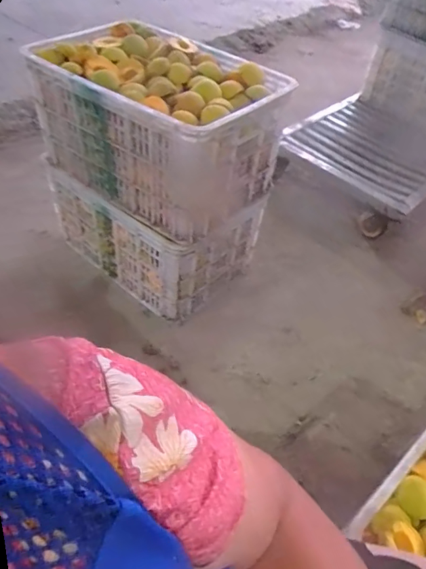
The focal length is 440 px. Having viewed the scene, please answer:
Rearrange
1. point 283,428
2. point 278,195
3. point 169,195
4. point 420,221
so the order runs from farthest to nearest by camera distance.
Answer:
1. point 278,195
2. point 420,221
3. point 283,428
4. point 169,195

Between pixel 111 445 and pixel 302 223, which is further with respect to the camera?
pixel 302 223

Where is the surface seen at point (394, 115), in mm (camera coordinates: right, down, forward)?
(670, -625, 1643)

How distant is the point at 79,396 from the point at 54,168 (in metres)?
0.978

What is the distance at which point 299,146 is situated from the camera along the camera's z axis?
1467mm

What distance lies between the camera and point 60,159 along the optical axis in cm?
106.4

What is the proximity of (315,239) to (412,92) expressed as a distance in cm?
66.6

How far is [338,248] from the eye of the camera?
1.433 m

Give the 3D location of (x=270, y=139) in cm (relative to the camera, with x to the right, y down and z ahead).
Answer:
(12.4, -31.4, 96.4)

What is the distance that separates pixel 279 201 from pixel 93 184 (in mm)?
690

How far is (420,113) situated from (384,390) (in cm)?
105.6

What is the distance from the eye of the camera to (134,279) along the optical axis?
1.141m

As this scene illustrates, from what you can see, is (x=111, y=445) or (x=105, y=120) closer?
(x=111, y=445)

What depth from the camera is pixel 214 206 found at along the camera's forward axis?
949 mm

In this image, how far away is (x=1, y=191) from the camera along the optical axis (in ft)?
4.868

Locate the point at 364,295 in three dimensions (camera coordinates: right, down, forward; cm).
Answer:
(44.6, 3.3, 131.0)

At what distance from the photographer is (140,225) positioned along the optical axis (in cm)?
100.9

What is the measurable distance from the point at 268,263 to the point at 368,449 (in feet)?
1.911

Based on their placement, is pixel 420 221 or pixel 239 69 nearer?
pixel 239 69

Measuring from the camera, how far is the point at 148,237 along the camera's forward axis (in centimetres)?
100.9

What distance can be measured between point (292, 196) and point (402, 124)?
52.3 centimetres

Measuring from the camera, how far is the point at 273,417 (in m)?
1.009

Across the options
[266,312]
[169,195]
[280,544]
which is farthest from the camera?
[266,312]
